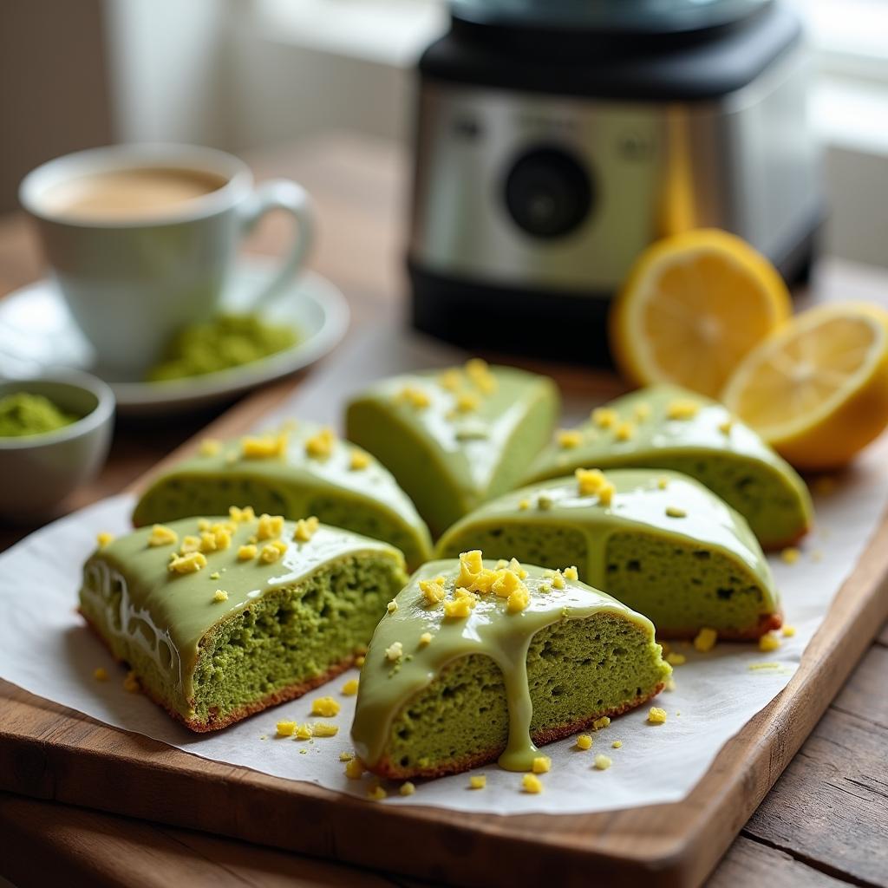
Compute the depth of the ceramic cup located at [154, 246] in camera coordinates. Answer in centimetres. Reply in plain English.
Somewhere near 73.3 cm.
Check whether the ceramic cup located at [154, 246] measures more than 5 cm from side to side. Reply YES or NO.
YES
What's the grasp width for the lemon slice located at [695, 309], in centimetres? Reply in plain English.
Best guess: 6.8 cm.
